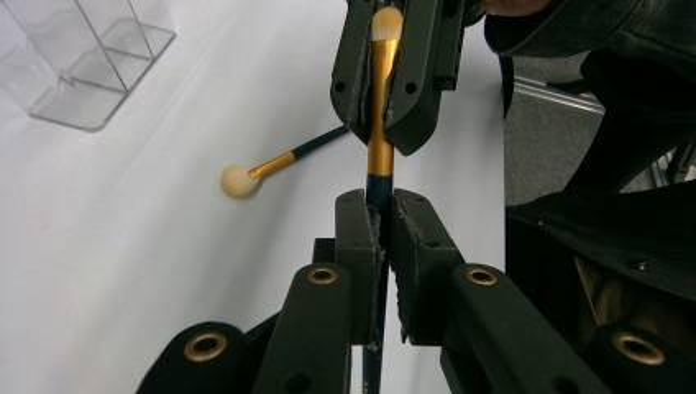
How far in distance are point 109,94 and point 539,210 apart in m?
0.462

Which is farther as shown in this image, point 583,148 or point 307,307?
point 583,148

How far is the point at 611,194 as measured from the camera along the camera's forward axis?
1.367 feet

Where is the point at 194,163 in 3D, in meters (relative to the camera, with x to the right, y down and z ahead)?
(-0.110, -0.024, 0.258)

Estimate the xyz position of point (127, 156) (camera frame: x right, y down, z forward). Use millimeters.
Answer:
(-158, -29, 255)

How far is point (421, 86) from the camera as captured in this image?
3.55 inches

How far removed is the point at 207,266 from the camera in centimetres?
22.0

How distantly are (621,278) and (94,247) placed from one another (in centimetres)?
43.5

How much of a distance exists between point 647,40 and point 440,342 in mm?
292

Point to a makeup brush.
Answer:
(380, 132)

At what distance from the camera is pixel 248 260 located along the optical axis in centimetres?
22.5

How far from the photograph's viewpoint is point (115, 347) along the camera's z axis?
19.3 centimetres

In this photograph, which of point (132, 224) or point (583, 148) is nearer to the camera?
point (132, 224)

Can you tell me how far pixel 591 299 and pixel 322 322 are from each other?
36.0 cm

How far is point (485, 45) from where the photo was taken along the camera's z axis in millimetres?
365

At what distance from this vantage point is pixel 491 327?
0.056 metres

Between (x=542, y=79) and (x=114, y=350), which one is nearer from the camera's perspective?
(x=114, y=350)

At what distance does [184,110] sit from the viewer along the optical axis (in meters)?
0.281
